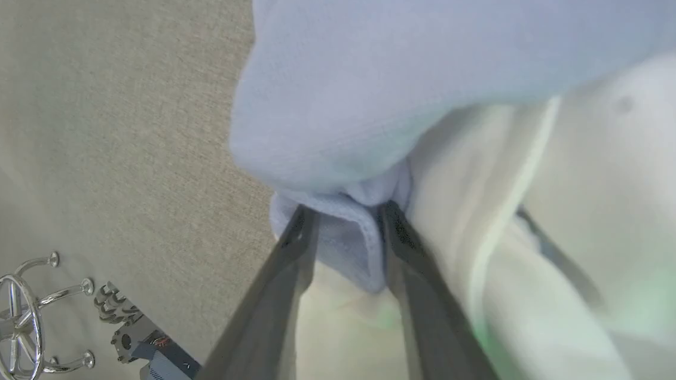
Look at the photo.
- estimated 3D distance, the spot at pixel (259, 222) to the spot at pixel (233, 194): 2cm
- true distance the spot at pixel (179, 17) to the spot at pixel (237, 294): 13cm
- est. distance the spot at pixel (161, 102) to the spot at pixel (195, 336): 13cm
